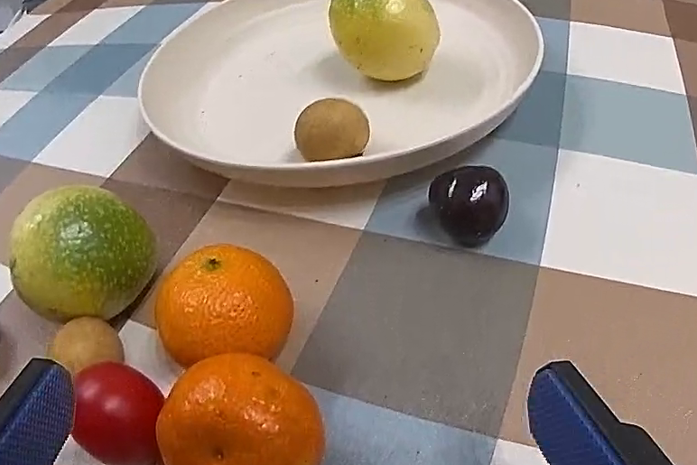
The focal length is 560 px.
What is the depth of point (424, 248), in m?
0.189
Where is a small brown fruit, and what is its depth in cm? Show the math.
Position in the image: (332, 128)
Edges: (293, 133), (369, 124)
Apparent size = sqrt((369 - 293)**2 + (133 - 124)**2) = 77 px
Physical size ~ 2.9 cm
Depth = focal length * physical size / apparent size = 560 * 2.9 / 77 = 21.1 cm
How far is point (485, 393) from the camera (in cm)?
14.6
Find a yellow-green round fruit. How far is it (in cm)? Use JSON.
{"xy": [382, 29], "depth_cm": 23.9}
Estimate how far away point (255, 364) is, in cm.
13.0
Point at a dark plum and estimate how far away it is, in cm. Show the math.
Position in the image: (468, 205)
Edges: (450, 169), (493, 235)
Apparent size = sqrt((493 - 450)**2 + (235 - 169)**2) = 79 px
Physical size ~ 2.6 cm
Depth = focal length * physical size / apparent size = 560 * 2.6 / 79 = 18.4 cm
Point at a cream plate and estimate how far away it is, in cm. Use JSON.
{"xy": [222, 95], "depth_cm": 28.3}
